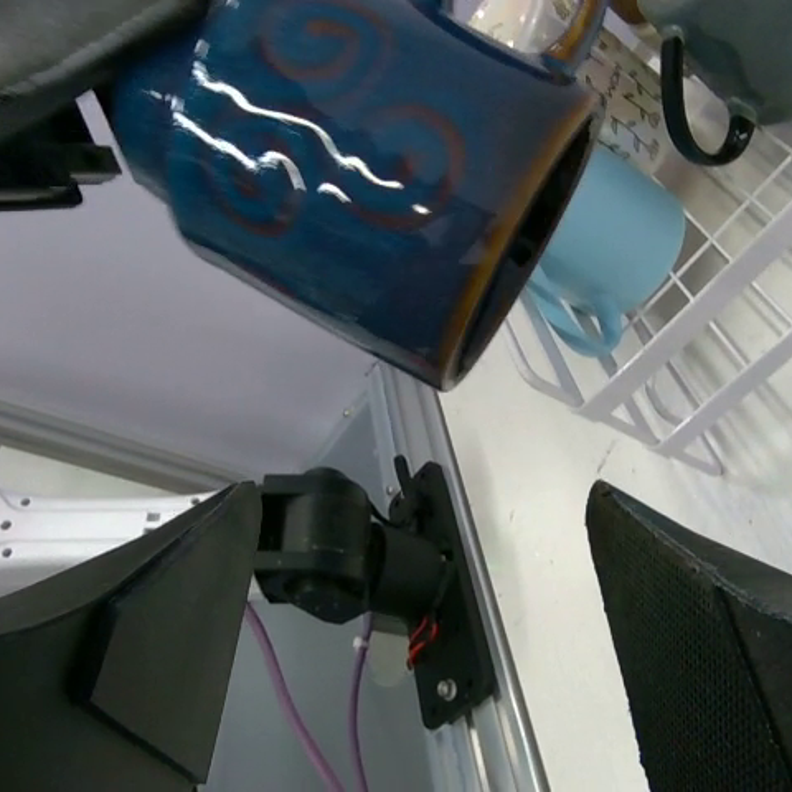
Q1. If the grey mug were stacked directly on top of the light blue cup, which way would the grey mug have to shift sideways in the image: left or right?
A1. left

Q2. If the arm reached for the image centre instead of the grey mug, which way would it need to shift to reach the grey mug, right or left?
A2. right

